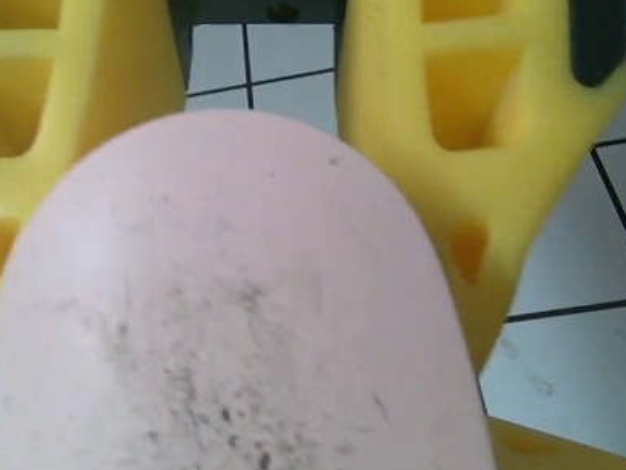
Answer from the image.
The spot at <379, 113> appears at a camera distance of 0.068m.
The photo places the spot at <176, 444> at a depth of 0.047m.
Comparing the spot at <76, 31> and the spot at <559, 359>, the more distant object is the spot at <559, 359>.
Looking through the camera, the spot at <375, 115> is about 0.069m away.
